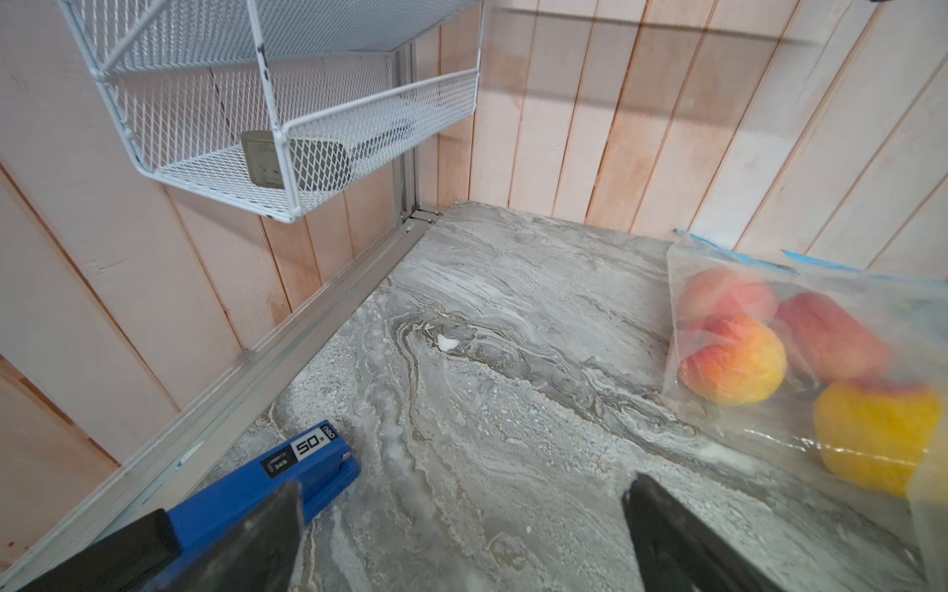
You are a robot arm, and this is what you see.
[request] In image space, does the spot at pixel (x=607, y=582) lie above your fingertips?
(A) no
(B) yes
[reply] A
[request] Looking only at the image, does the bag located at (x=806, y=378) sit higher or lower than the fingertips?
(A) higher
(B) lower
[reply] A
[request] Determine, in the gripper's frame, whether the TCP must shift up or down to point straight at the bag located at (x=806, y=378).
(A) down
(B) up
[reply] A
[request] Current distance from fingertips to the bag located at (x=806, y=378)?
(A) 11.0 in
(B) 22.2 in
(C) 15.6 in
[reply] A
